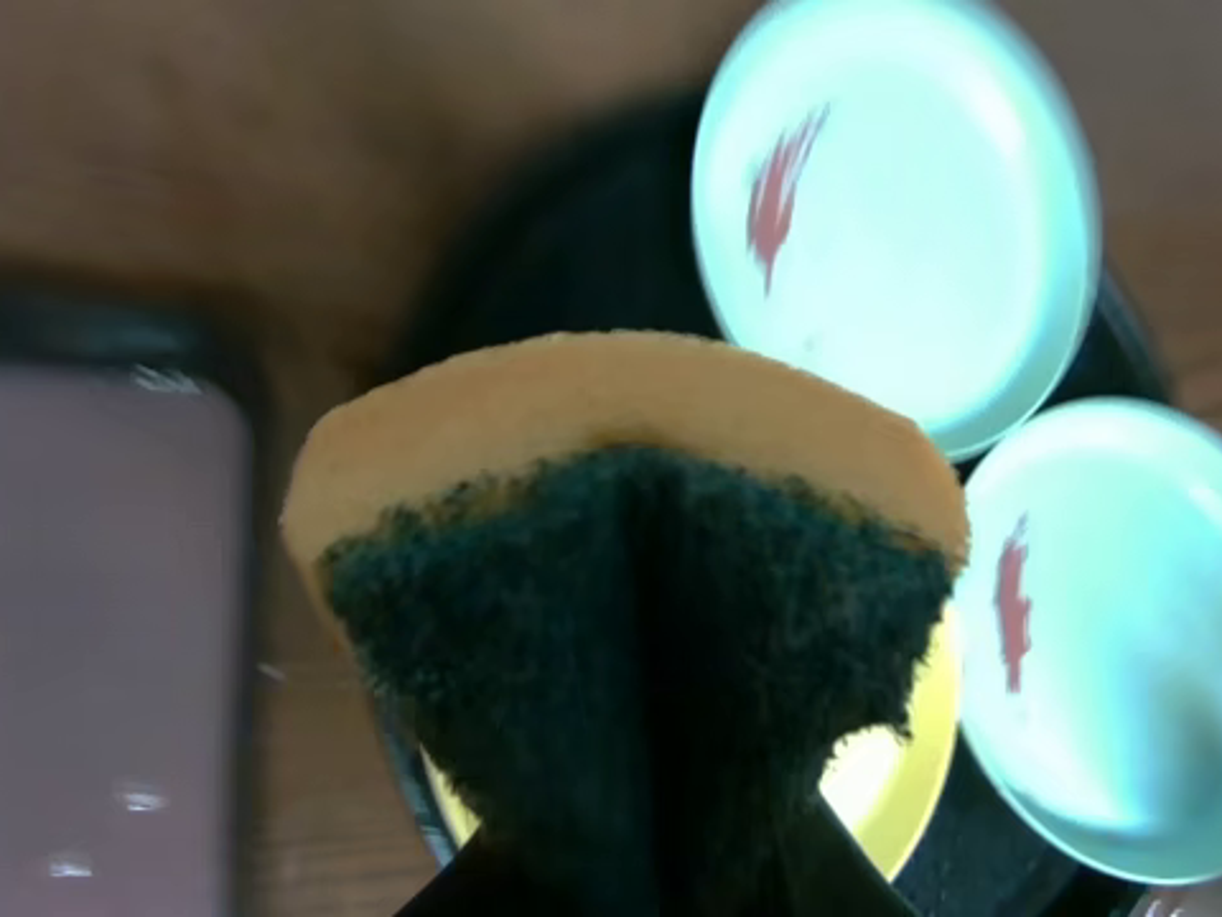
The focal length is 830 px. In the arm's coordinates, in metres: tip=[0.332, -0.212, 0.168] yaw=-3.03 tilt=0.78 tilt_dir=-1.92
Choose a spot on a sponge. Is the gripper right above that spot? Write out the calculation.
Sponge: pixel (635, 587)
Going straight down, the gripper lands at: (426, 687)
Offset right in the picture ≈ -0.014 m (as if seen from straight overhead; perspective puts the point's pixel right of the landing spot)
Offset up in the picture ≈ 0.017 m
Picture right, in the arm's axes = (cos(yaw), sin(yaw)) = (cos(-3.03), sin(-3.03)) = (-0.994, -0.111)
Picture up, in the arm's axes = (-sin(yaw), cos(yaw)) = (0.111, -0.994)
Move = offset right × picture right + offset up × picture up = -0.014 × (-0.994, -0.111) + 0.017 × (0.111, -0.994) = (0.016, -0.015) m
New position = tip + move = (0.332, -0.212) + (0.016, -0.015) = (0.348, -0.227) m
Length of the move = √(0.016² + (-0.015)²) = 0.022 m
Lined up (within 0.02 m)? 0.022 ≥ 0.02, so no
